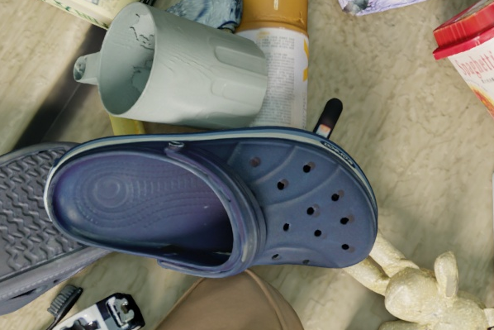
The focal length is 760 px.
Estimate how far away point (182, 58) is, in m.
0.549
